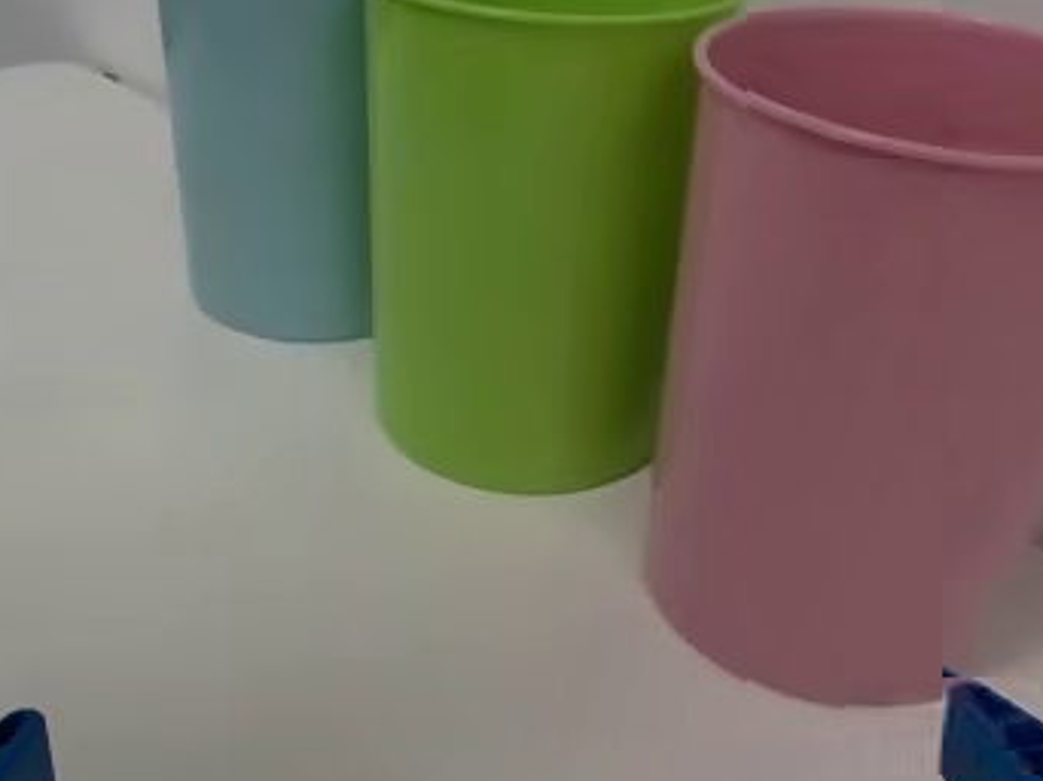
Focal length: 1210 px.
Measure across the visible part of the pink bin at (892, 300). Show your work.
Physical size ≈ 26.3 cm
Edges: (885, 699), (953, 19)
Size in pixels = √((953 − 885)² + (699 − 19)²) = 683 px
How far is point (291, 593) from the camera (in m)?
0.493
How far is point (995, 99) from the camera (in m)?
0.461
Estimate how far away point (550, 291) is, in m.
0.503
